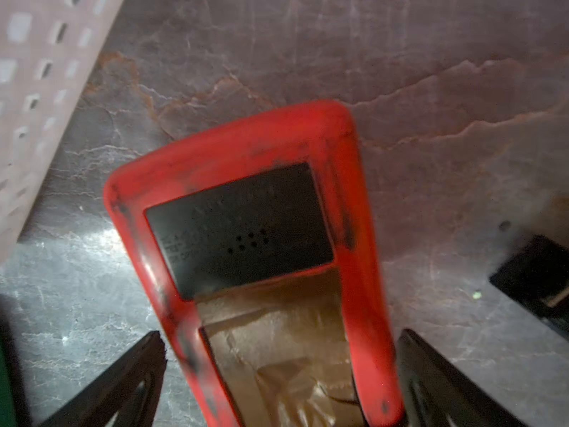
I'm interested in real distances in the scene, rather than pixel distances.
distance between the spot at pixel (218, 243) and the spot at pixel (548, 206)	142 millimetres.
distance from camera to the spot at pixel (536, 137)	101 millimetres.
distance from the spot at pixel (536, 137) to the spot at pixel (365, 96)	72 millimetres.
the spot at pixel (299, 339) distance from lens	88 millimetres.
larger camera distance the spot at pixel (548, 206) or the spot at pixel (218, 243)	The spot at pixel (548, 206).
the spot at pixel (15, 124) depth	68 millimetres.
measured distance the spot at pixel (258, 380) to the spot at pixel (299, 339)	23 millimetres.
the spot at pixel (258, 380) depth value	93 millimetres.
